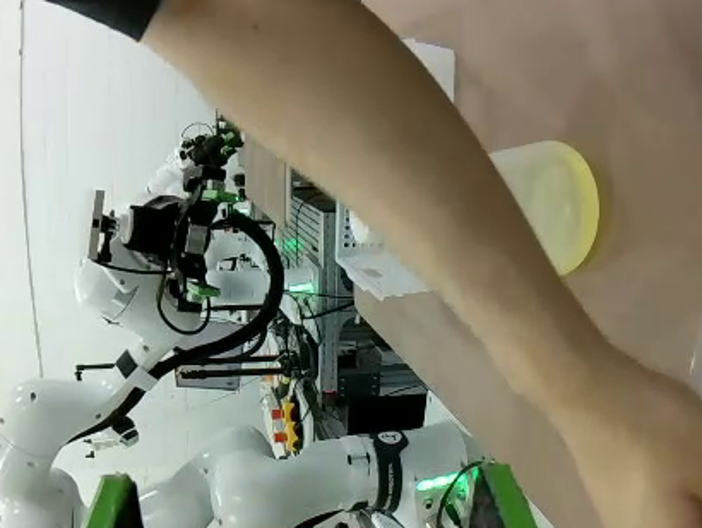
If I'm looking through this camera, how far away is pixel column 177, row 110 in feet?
Approximately 14.6 feet.
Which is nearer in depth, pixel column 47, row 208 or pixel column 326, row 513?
Going with pixel column 326, row 513.
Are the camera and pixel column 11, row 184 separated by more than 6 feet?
Yes.
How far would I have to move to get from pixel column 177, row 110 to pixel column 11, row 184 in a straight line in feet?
I get 4.5 feet.
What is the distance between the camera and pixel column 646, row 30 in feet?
It's roughly 1.2 feet from the lens.
